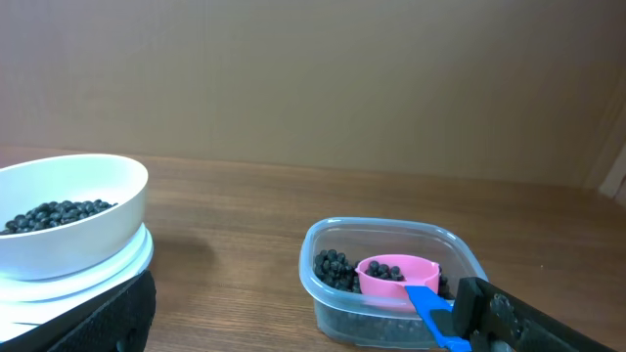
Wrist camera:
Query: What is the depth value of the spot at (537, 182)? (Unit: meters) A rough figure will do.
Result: 0.63 m
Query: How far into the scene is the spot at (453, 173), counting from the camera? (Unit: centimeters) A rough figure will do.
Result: 63 cm
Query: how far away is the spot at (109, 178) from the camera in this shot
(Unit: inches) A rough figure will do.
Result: 15 in
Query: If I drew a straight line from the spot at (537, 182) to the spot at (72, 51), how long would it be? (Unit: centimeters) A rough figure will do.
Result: 92 cm
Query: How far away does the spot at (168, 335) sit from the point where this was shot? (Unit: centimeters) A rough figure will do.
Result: 29 cm
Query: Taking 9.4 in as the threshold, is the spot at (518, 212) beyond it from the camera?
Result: Yes
